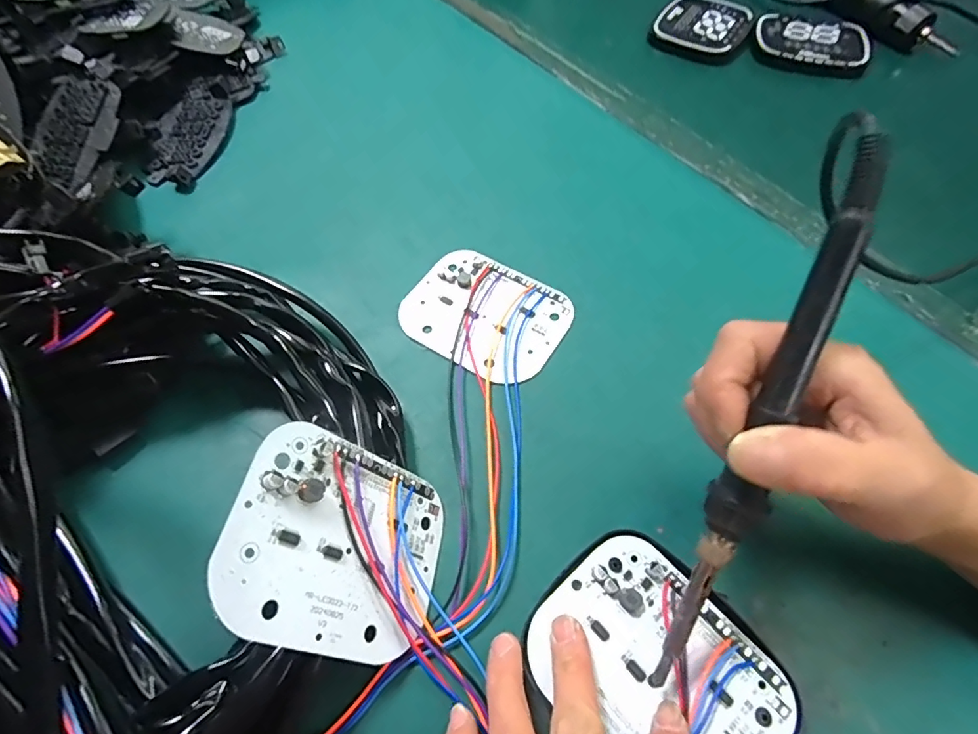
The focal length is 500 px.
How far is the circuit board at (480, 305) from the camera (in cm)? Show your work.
Edges: (419, 280), (552, 354)
Physical size ≈ 10.0 cm
Apparent size = √((552 − 419)² + (354 − 280)²) = 152 px
Depth = focal length × physical size / apparent size = 500 × 10.0 / 152 = 32.9 cm
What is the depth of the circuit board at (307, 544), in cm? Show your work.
Edges: (328, 430), (244, 640)
Physical size ≈ 9.7 cm
Apparent size = √((328 − 244)² + (640 − 430)²) = 226 px
Depth = focal length × physical size / apparent size = 500 × 9.7 / 226 = 21.5 cm
